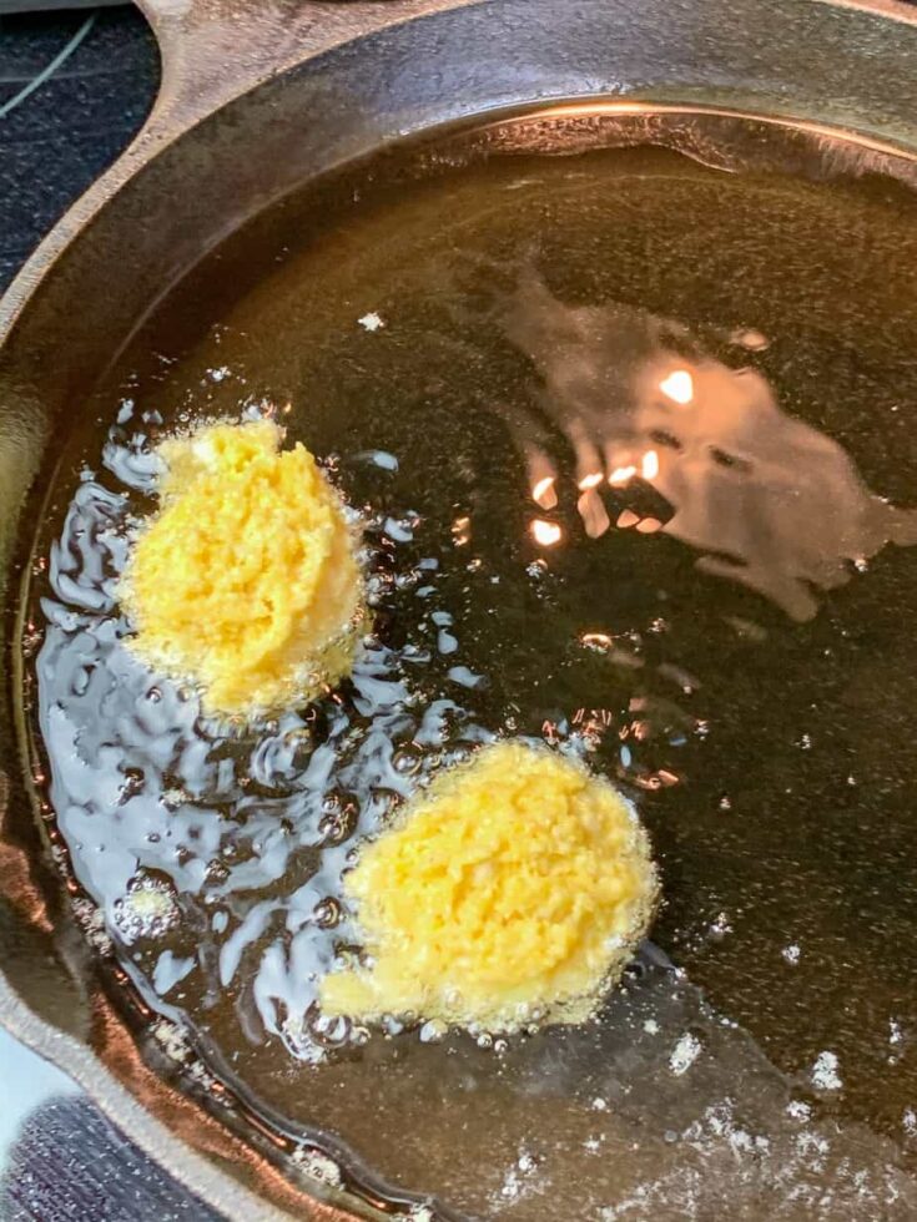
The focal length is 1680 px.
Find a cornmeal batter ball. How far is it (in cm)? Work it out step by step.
Location: (499, 897)
Endpoints: (322, 1006), (634, 814)
Size in pixels = √((634 − 322)² + (1006 − 814)²) = 366 px
Real size ≈ 6.5 cm
Depth = focal length × real size / size in pixels = 1680 × 6.5 / 366 = 29.8 cm
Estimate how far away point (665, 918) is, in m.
0.31
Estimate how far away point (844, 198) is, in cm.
37.4
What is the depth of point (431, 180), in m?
0.38
